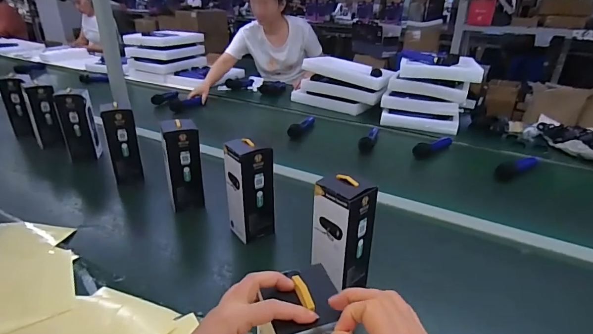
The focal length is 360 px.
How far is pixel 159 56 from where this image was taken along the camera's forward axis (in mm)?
2057

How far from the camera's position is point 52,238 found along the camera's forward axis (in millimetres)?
808

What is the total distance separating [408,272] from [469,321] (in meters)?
0.165

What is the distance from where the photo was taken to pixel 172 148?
79.5 cm

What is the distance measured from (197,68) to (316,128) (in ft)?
3.849

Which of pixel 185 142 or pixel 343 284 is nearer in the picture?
pixel 343 284

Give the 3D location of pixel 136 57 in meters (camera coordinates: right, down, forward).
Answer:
(-0.942, -0.647, 2.113)

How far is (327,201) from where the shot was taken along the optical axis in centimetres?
56.7

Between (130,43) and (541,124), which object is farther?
(130,43)

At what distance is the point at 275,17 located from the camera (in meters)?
1.885

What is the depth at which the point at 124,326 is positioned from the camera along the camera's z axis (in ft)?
1.895

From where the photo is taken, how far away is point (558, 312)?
0.705 meters

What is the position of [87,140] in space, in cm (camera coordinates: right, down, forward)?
(-64.0, -8.0, 109.8)

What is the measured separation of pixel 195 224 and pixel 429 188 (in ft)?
2.529

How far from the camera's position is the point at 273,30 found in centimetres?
194.7

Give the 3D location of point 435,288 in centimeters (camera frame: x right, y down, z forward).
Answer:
(33.8, 29.4, 87.1)

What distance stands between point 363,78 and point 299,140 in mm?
450

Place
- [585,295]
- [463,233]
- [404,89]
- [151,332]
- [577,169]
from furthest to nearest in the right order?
[404,89] > [577,169] > [463,233] > [585,295] > [151,332]

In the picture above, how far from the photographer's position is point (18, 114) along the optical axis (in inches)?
49.71

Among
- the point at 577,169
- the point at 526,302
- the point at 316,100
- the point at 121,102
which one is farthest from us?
the point at 316,100

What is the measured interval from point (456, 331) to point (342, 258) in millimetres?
458

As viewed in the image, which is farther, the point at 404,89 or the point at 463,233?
the point at 404,89

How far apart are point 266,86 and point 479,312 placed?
4.757 feet
